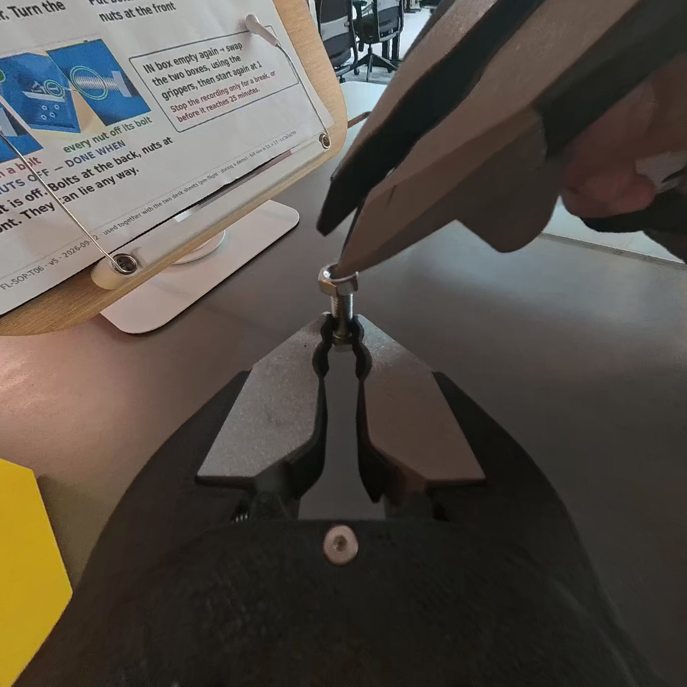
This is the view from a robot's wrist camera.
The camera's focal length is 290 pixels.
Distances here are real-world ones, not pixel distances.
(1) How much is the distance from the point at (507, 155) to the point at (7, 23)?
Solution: It comes to 24.1 centimeters.
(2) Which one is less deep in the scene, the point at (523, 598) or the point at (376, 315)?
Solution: Closer: the point at (523, 598)
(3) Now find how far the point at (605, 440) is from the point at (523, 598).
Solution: About 19.2 centimeters apart.
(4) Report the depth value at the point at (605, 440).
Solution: Estimated at 17.9 centimeters.
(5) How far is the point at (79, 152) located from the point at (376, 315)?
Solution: 21.3 centimeters or so.
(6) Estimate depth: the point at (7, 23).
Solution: 14.0 centimeters from the camera.
